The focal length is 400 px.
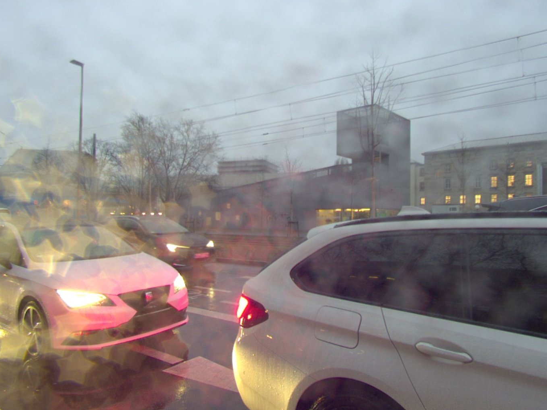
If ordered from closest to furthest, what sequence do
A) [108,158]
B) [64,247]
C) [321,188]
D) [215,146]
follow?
[64,247], [321,188], [108,158], [215,146]

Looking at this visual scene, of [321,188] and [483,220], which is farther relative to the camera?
[321,188]

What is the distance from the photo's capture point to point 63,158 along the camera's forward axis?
2778 inches

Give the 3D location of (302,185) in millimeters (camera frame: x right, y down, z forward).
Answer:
(3450, -2289, 48790)

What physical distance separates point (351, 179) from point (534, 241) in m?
43.4

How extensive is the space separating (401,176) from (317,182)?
32.6 feet

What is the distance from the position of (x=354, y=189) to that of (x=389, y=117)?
33270 mm

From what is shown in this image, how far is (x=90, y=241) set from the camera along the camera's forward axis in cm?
616

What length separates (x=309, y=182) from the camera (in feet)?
157

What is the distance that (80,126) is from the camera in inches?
756

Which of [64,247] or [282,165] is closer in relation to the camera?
[64,247]

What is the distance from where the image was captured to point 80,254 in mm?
5884

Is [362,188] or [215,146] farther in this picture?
[215,146]

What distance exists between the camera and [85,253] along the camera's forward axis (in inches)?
233

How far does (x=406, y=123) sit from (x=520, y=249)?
50844mm

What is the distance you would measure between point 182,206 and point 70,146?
25609mm

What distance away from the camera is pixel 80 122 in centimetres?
1929

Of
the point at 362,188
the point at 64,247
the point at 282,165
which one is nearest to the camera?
the point at 64,247

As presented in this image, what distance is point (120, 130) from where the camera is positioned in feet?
248

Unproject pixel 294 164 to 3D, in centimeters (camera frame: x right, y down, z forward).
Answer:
(136, -254, 2624)

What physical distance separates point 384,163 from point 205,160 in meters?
41.8

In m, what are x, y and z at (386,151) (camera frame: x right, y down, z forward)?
(12.47, -5.80, 45.03)

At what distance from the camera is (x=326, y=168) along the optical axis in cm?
4657
